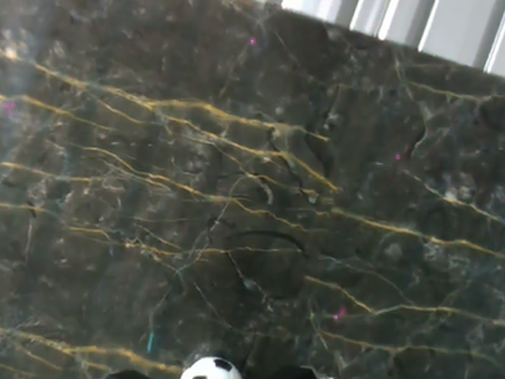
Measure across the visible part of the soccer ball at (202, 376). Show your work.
True span: about 3.2 cm
Opposite edges: (181, 377), (240, 376)
Span in pixels = sqrt((240 - 181)^2 + (377 - 376)^2) = 59 px
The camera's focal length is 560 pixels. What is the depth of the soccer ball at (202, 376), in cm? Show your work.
Depth = focal length * true span / span in pixels = 560 * 3.2 / 59 = 30.4 cm
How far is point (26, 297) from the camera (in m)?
0.322
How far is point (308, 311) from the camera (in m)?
0.318
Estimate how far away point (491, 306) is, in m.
0.316
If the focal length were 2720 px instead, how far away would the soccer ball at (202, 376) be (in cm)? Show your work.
Depth = focal length * true span / span in pixels = 2720 * 3.2 / 59 = 147.5 cm
